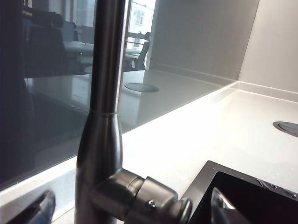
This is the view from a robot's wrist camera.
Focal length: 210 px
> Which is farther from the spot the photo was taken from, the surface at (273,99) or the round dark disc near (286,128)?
surface at (273,99)
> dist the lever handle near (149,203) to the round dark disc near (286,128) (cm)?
68.2
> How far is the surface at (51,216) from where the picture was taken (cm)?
9.1
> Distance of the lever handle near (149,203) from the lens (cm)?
15.8
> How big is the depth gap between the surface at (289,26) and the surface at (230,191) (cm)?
73.9
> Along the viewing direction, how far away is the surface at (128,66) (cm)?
34.2
